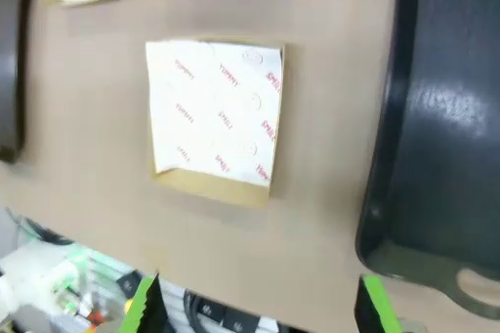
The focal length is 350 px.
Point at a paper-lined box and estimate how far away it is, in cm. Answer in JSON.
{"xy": [216, 91], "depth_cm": 32.4}
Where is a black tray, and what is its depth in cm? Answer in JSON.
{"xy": [465, 193], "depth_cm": 26.6}
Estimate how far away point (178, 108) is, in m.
0.337
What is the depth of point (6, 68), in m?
0.436
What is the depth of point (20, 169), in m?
0.486
